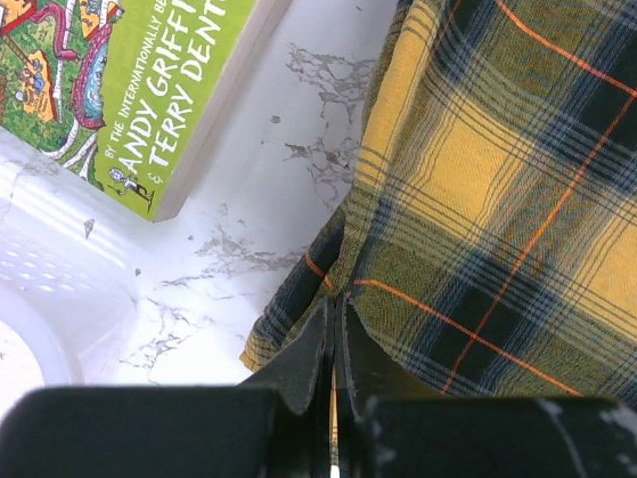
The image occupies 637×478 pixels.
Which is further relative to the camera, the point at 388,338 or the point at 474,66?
the point at 388,338

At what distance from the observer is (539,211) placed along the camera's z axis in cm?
20.8

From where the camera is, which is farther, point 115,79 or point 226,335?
point 226,335

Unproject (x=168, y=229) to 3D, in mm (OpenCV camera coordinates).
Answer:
(-84, -5, 253)

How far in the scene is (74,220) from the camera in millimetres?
264

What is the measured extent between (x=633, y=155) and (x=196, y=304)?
23.4cm

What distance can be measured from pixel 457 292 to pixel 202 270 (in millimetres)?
139

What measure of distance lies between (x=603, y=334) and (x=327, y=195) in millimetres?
154

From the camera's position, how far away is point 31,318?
0.498 ft

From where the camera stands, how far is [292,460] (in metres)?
0.048

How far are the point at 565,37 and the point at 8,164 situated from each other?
302 millimetres

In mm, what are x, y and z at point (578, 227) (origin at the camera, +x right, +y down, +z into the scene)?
(124, -5, 206)

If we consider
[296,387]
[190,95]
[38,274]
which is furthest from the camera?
[38,274]

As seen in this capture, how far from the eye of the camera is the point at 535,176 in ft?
0.674

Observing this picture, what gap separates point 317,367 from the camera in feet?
0.285

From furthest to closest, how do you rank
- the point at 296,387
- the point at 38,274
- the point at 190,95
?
1. the point at 38,274
2. the point at 190,95
3. the point at 296,387

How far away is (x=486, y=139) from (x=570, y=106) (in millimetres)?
41

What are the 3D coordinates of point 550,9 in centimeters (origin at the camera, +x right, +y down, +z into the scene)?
(10.3, -10.1, 19.3)

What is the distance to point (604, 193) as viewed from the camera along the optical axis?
0.202 meters

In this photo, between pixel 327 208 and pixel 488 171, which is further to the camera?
pixel 327 208

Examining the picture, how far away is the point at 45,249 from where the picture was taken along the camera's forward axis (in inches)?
10.42

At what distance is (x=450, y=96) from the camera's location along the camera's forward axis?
0.654 ft

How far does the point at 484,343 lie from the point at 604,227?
8.0 centimetres
